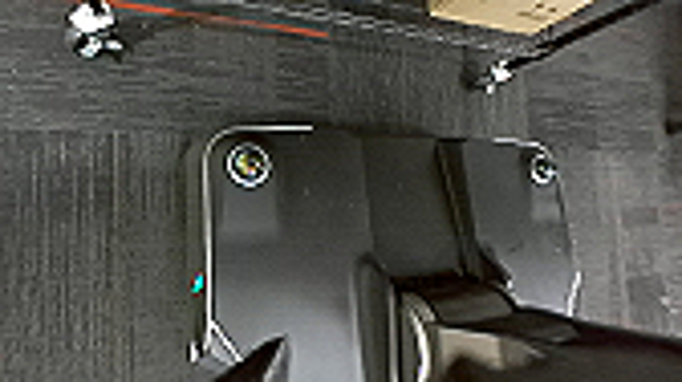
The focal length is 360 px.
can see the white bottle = Nope.
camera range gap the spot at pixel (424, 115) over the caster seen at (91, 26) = 36.2 cm.
